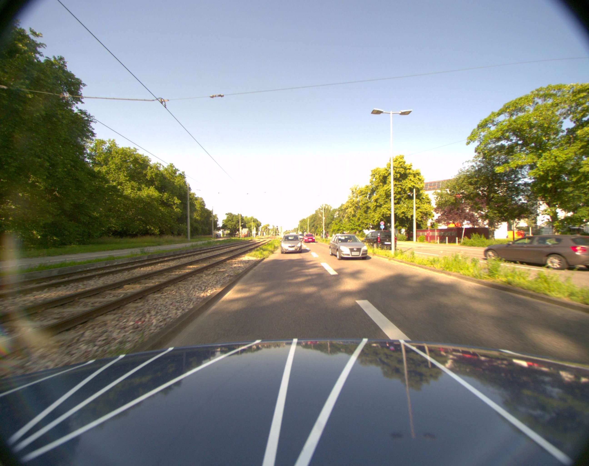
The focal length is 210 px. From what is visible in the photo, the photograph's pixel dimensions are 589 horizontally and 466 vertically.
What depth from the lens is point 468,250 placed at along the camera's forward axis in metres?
19.1

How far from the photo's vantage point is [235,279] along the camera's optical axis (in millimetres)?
7270

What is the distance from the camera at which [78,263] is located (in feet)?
33.3

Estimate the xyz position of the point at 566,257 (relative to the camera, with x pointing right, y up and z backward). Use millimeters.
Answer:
(10452, -837, -7975)

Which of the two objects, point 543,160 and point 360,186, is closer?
point 543,160

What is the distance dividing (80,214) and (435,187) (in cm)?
7931

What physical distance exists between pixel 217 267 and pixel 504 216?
27784 millimetres

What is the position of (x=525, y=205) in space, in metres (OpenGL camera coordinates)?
(22.47, 2.90, -20.20)

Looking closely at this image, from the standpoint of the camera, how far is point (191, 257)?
13865 millimetres

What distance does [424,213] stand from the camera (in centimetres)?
3930

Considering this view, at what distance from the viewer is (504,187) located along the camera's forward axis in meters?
20.2

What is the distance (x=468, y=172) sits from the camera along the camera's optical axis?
76.6 feet

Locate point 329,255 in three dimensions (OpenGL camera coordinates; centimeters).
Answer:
(248, -150, -1536)

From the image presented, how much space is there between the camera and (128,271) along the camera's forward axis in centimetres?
839

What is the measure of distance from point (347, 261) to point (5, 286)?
43.2ft

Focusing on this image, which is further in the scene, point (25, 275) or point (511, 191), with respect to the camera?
point (511, 191)

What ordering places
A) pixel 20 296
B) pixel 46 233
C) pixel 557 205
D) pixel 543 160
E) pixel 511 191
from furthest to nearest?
pixel 511 191 > pixel 46 233 > pixel 557 205 > pixel 543 160 > pixel 20 296

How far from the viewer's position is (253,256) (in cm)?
1327

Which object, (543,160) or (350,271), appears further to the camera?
(543,160)

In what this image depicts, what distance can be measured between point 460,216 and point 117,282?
52232 millimetres

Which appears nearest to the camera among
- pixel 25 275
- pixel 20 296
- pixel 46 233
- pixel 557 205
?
pixel 20 296

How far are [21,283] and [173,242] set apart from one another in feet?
74.2

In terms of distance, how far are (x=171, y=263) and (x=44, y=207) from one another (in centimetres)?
1434
